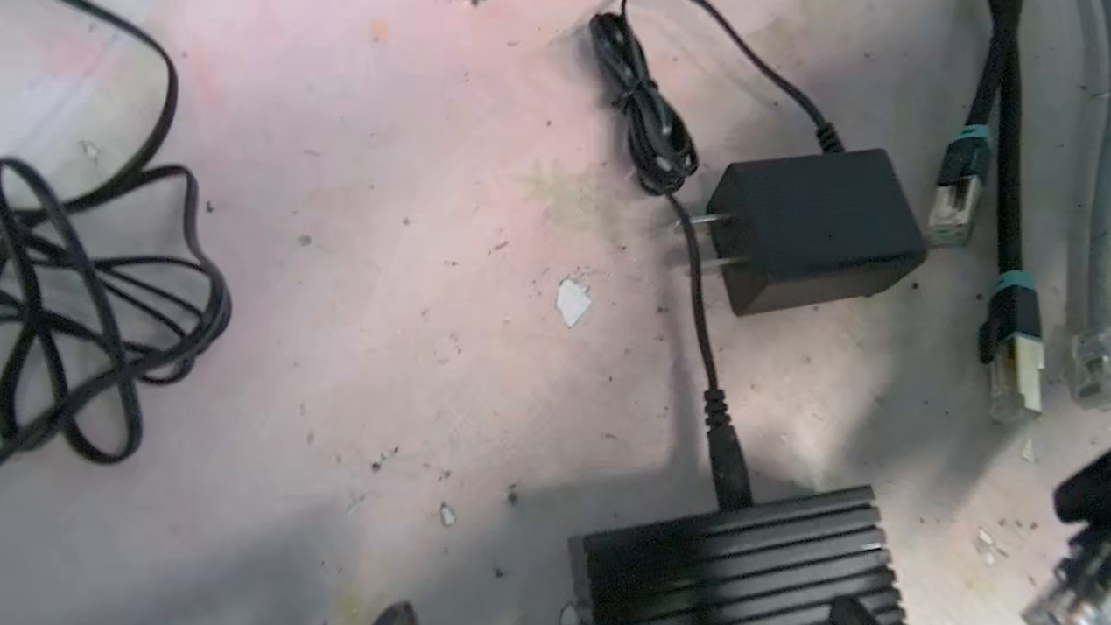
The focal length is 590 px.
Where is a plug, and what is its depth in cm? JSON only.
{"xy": [818, 237], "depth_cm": 15.5}
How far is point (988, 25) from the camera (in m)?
0.240
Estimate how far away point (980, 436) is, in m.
0.170
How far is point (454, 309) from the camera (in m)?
0.160
